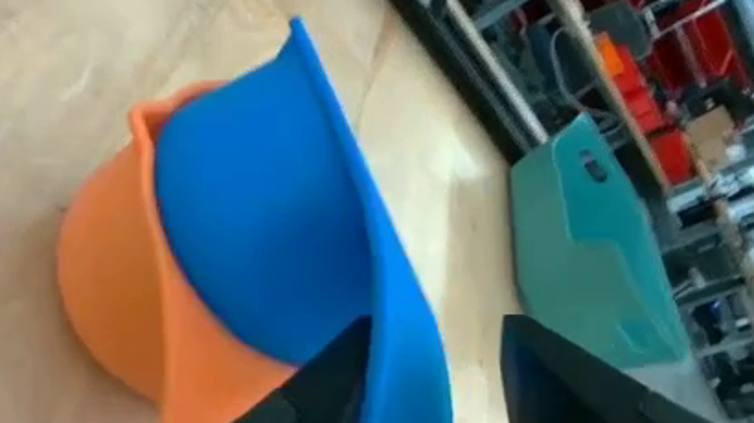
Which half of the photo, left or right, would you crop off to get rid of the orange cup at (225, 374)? Left.
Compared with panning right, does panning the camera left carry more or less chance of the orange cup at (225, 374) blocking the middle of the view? More.
